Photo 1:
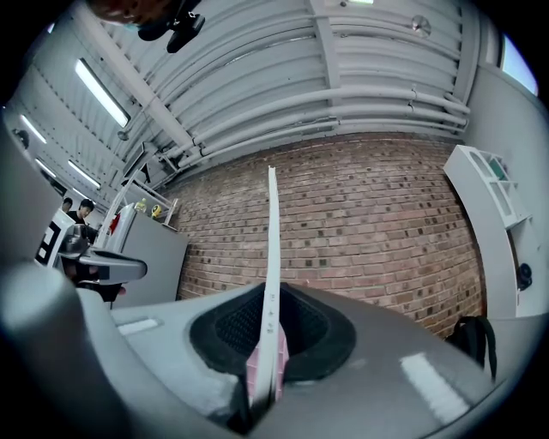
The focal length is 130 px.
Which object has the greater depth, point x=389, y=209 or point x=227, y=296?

point x=389, y=209

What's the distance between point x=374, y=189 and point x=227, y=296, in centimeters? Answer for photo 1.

approximately 104.8 centimetres

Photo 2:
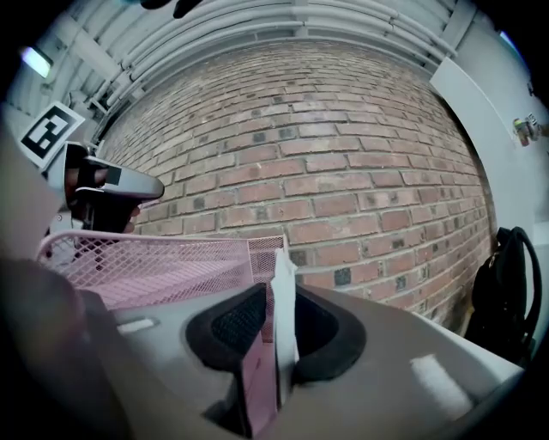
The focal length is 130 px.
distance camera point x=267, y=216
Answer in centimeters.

approximately 31.8 centimetres

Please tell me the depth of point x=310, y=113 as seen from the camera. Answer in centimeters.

approximately 35.1 centimetres

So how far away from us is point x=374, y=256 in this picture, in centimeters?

approximately 27.4 centimetres

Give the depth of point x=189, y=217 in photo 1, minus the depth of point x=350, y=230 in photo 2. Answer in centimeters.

97.1 centimetres

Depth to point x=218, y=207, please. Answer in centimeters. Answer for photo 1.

approximately 116.8 centimetres

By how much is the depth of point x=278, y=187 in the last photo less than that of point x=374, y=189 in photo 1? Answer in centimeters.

45.2 centimetres

